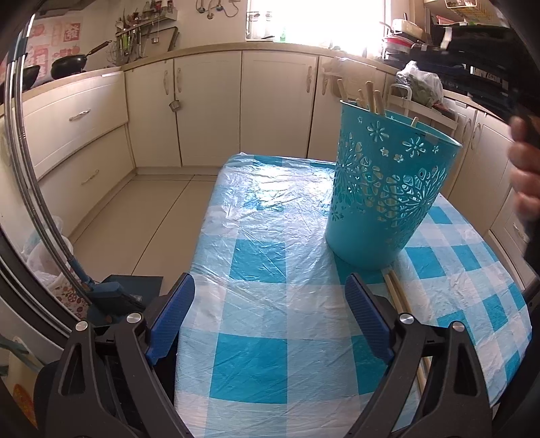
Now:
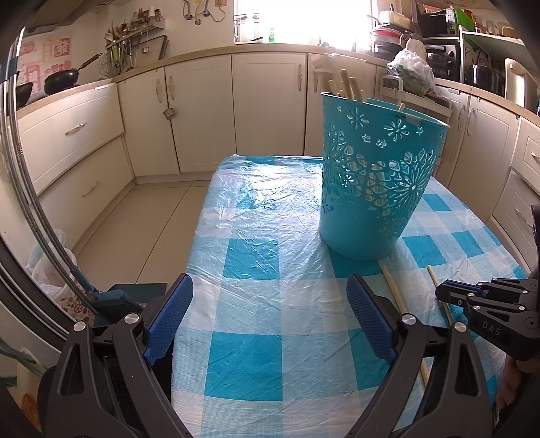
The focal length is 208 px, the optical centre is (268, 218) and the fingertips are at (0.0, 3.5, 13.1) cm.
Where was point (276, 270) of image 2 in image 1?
[282, 273]
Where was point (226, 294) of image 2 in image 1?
[232, 296]
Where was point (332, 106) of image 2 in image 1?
[352, 116]
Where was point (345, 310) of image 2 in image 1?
[348, 316]
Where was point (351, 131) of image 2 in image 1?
[369, 143]
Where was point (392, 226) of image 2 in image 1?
[398, 238]
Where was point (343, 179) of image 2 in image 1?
[356, 188]
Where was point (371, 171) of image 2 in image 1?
[385, 184]
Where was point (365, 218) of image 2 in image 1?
[373, 228]
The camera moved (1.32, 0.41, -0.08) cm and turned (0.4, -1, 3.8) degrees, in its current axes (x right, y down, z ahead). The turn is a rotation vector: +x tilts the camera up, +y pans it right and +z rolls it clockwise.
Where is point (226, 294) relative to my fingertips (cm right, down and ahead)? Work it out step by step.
Match in image 1: (232, 296)
Lens distortion: small
Corrected for the turn = (232, 296) rotated by (-0.4, 1, -3.8) degrees = (241, 300)
Disparity in x = 241 − 226 = 15 px
Pixels from centre = 241 − 268 = -27 px
Depth = (focal length × move right − pixels from centre × move ahead) / disparity = (208 × 1.32 − (-27) × (-0.08)) / 15 = (274.56 − 2.16) / 15 = 272.4 / 15 = 18.2 cm
Right of the camera ≈ -3.9 cm
Down from the camera ≈ 7.1 cm
Offset = (right, down, depth) − fingertips = (-3.9, 7.1, 18.2) − (0.0, 3.5, 13.1) = (-3.9, 3.6, 5.1) cm
Would closing now pinch that exact spot? no
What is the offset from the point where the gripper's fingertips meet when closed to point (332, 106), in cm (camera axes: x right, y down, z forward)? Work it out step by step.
Match in image 1: (352, 116)
Lens distortion: too large to triangulate
Depth by eye ≈ 14.2 cm
Right of the camera ≈ 5.1 cm
Down from the camera ≈ -8.9 cm
Offset = (right, down, depth) − fingertips = (5.1, -8.9, 14.2) − (0.0, 3.5, 13.1) = (5.1, -12.4, 1.1) cm
Would closing now pinch that exact spot? no
